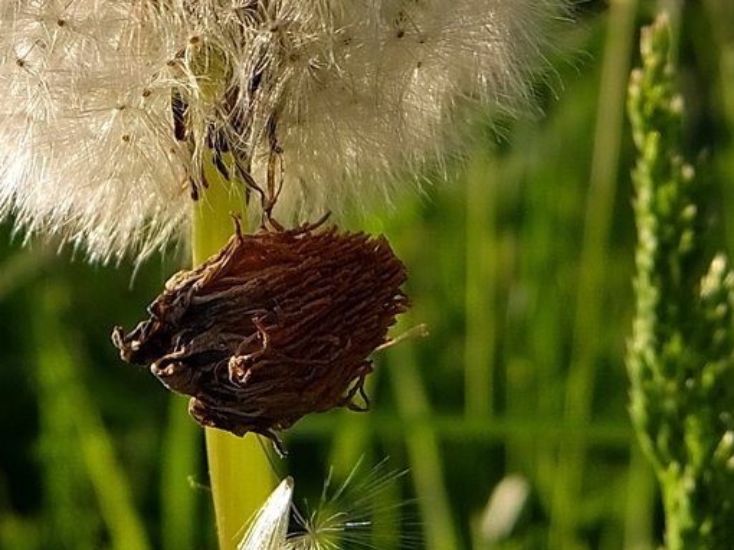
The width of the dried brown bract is 1 cm.
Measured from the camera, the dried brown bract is 11 cm away.
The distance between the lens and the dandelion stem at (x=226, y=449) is 12 cm.
